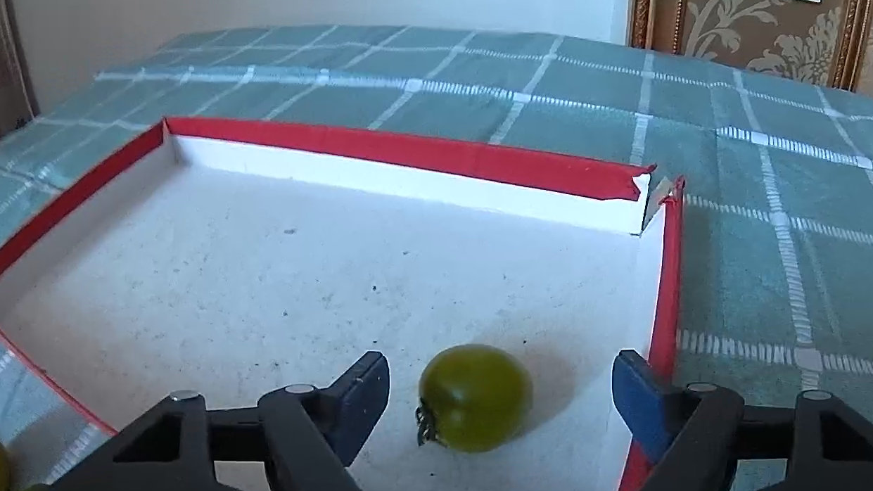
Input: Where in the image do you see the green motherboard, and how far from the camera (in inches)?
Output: Not in frame.
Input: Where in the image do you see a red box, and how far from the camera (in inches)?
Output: x=394, y=152, 10.6 inches
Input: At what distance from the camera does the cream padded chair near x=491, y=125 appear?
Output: No cream padded chair in view.
